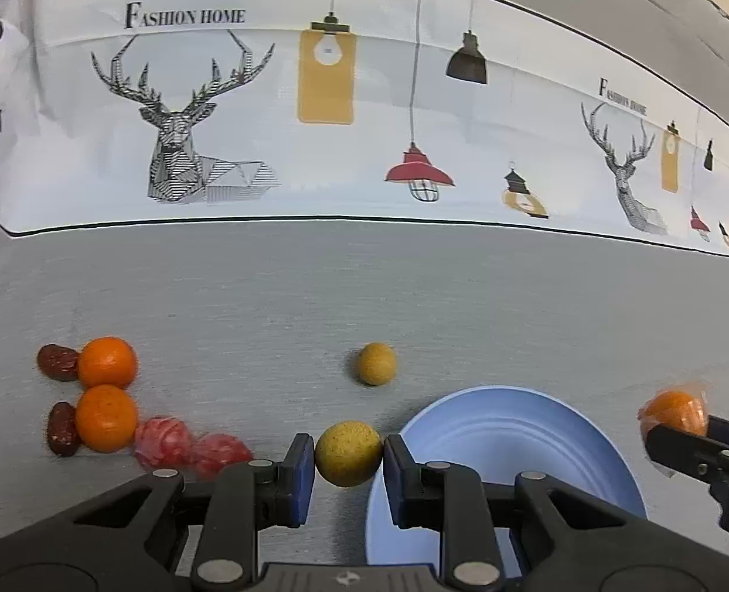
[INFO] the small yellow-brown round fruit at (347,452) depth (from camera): 14cm
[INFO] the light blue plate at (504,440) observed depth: 27cm
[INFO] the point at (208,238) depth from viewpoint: 35cm
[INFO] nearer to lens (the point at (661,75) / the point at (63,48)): The point at (63,48)
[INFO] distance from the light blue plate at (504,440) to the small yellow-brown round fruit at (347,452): 17cm
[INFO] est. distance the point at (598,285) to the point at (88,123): 57cm
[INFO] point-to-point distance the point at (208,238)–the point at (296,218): 8cm
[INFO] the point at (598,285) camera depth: 43cm
